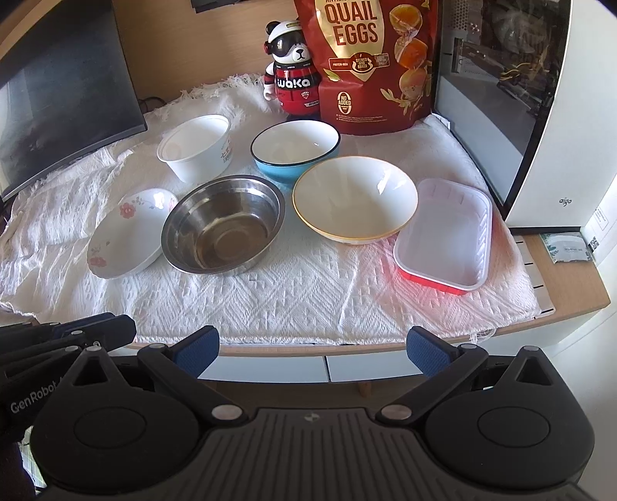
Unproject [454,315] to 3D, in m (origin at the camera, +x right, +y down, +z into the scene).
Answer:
(0.169, 0.066, 0.308)

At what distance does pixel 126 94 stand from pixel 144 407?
2.159 ft

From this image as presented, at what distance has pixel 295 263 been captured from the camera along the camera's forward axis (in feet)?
1.23

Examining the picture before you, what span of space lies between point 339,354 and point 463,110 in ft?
1.51

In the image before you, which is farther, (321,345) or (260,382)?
(260,382)

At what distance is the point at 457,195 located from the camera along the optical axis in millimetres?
382

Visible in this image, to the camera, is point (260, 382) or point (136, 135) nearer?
point (260, 382)

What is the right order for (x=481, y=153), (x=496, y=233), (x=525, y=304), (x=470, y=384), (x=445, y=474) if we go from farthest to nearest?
(x=481, y=153), (x=496, y=233), (x=525, y=304), (x=470, y=384), (x=445, y=474)

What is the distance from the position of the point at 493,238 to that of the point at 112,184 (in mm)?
686

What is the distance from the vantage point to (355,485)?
37 millimetres

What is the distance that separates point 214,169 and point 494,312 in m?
0.50

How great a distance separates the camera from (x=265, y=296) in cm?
34.8

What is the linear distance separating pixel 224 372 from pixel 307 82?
513 millimetres

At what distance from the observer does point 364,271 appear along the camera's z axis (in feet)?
1.16

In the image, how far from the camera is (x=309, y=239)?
39.3 centimetres

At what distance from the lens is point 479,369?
0.237ft

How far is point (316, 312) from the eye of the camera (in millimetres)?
330

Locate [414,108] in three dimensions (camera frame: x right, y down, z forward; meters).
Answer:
(0.218, -0.319, 0.521)

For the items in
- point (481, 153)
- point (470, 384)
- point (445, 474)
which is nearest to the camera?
point (445, 474)

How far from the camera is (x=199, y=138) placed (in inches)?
20.90

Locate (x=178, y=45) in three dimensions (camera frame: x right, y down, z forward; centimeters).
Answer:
(-30.9, -49.7, 47.6)

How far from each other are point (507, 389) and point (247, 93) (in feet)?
2.25

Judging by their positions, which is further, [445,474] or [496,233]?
[496,233]
